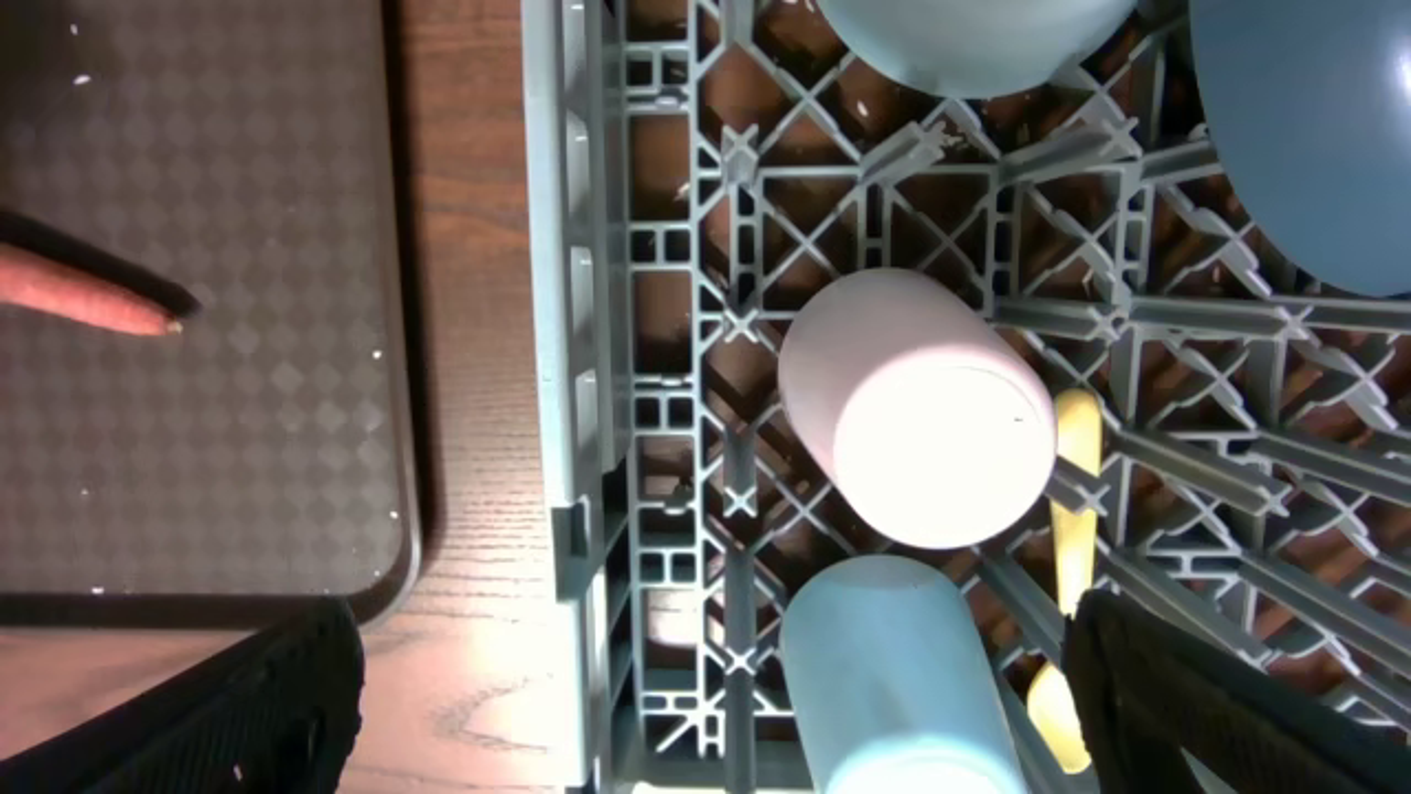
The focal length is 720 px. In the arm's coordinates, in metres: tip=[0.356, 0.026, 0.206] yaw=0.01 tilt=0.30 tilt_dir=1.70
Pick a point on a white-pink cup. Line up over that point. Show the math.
White-pink cup: at (918, 406)
Spot straight below the gripper: (720, 416)
Error right in the image ~ 0.051 m
Error up in the image ~ 0.020 m
Image right, in the arm's axes = (cos(yaw), sin(yaw)) = (cos(0.01), sin(0.01)) = (1.000, 0.010)
Image up, in the arm's axes = (-sin(yaw), cos(yaw)) = (-0.010, 1.000)
Move = error right * image right + error up * image up = 0.051 * (1.000, 0.010) + 0.020 * (-0.010, 1.000) = (0.051, 0.021) m
Goal = tip + move = (0.356, 0.026) + (0.051, 0.021) = (0.407, 0.047) m
Length of the move = sqrt(0.051**2 + 0.021**2) = 0.055 m
Lined up before the move (within 0.02 m)? 0.055 >= 0.02, so no
